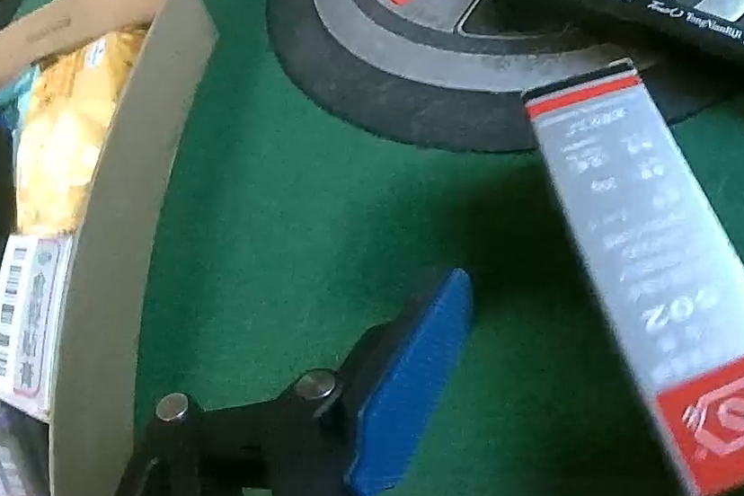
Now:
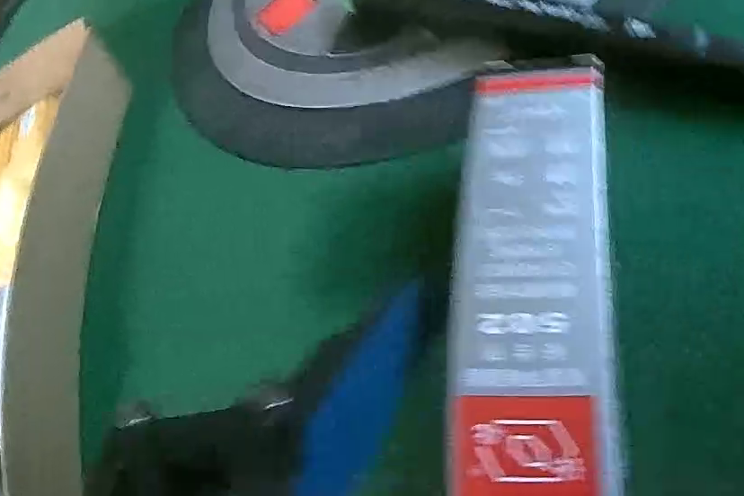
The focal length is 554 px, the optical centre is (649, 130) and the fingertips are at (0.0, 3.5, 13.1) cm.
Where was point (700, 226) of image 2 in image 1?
out of view
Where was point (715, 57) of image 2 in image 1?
out of view
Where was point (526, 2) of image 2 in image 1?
[680, 12]
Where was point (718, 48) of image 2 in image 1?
out of view
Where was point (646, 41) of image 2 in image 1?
out of view
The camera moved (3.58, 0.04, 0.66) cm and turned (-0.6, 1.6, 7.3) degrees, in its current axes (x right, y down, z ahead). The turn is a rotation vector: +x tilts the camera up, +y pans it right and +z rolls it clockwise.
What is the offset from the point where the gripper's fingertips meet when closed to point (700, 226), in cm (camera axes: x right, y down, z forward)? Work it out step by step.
Same point in image 1: out of view, so can't triangulate
Depth ≈ 12.4 cm
Right of the camera = (x - centre x) * depth / focal length = (700 - 649) * 12.4 / 554 = 1.1 cm
Down from the camera = (y - centre y) * depth / focal length = (226 - 130) * 12.4 / 554 = 2.1 cm
From the fingertips = (right, down, depth) - fingertips = (1.1, 2.1, 12.4) - (0.0, 3.5, 13.1) = (1.1, -1.4, -0.7) cm
Is that point where the fingertips would close? maybe
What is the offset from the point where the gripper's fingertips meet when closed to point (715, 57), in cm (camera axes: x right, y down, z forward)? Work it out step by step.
Same point in image 1: out of view, so can't triangulate
Depth ≈ 13.7 cm
Right of the camera = (x - centre x) * depth / focal length = (715 - 649) * 13.7 / 554 = 1.6 cm
Down from the camera = (y - centre y) * depth / focal length = (57 - 130) * 13.7 / 554 = -1.8 cm
From the fingertips = (right, down, depth) - fingertips = (1.6, -1.8, 13.7) - (0.0, 3.5, 13.1) = (1.6, -5.3, 0.6) cm
Is that point where the fingertips would close? no
